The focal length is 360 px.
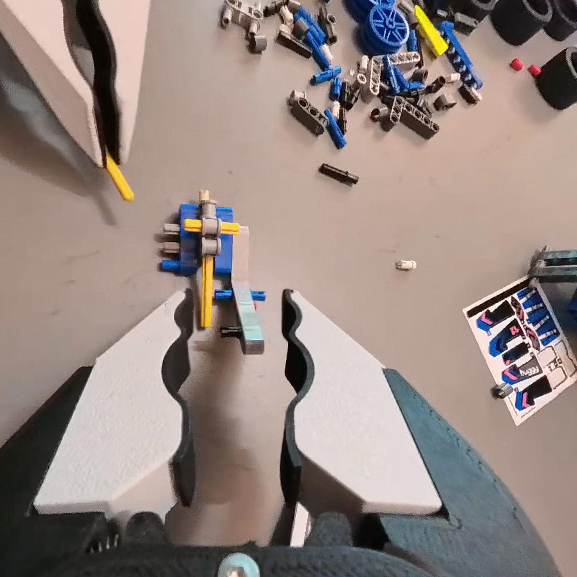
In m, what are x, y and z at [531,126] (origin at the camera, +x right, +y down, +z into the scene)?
(0.197, -0.130, 0.351)

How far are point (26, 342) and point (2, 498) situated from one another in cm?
9.4

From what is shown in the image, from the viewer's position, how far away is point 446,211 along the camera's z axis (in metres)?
0.269

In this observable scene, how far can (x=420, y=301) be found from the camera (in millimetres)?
234

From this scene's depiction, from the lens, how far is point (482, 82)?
0.321 metres

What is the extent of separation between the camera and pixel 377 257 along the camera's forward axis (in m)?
0.228

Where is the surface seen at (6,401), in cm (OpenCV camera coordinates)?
(-10.7, 4.3, 11.9)

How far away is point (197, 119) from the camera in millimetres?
198

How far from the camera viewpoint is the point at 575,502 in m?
0.244

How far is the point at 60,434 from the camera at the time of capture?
2.56 inches

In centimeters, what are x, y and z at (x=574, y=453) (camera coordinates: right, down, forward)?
(18.4, 11.1, 25.7)

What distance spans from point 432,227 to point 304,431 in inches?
8.49

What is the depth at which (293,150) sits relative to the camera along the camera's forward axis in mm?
223

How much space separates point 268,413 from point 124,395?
0.101 m

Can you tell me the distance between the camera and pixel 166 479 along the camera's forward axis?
64 mm

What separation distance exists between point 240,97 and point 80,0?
9.8 centimetres
